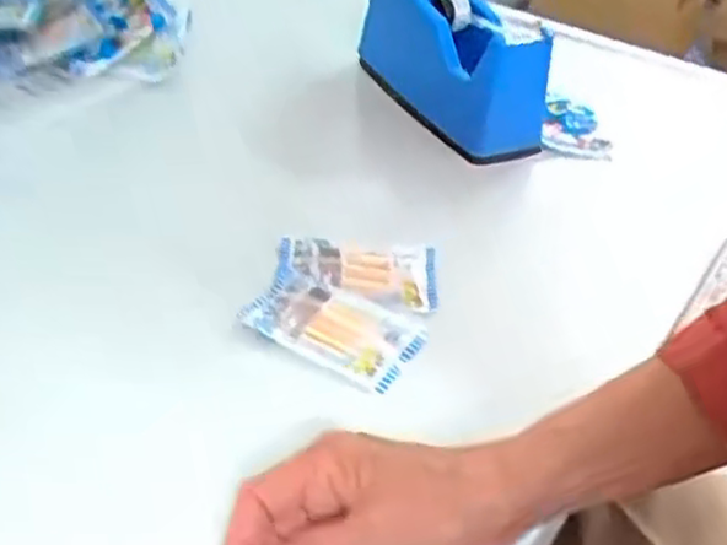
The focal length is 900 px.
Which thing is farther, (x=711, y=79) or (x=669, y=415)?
(x=711, y=79)

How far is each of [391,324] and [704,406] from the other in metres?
0.211

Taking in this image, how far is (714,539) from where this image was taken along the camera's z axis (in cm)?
56.7

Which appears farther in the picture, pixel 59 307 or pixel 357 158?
pixel 357 158

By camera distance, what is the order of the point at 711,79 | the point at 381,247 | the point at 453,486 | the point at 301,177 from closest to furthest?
1. the point at 453,486
2. the point at 711,79
3. the point at 301,177
4. the point at 381,247

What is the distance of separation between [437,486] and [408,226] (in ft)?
2.760

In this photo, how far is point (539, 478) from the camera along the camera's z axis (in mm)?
377

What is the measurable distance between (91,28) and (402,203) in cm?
51.2

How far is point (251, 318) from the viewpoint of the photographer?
53.1cm

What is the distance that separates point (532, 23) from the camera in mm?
1031

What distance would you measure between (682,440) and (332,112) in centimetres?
68.4

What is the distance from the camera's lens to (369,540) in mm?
373

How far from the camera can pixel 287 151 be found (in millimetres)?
1028

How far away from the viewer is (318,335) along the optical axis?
0.532 metres

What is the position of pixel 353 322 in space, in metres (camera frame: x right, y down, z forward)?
(-0.006, 0.030, 0.549)

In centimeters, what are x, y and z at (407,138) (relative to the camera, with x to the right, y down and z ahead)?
(5.3, -16.2, 109.0)

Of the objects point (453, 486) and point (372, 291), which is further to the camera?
point (372, 291)

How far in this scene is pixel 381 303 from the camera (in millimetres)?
570

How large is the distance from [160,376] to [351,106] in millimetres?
362

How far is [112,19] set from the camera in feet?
2.536

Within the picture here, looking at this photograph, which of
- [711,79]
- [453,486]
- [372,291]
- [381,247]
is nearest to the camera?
[453,486]

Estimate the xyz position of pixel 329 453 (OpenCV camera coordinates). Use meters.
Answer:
(-0.014, 0.078, 0.387)

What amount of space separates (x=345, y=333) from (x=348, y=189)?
59.5 centimetres
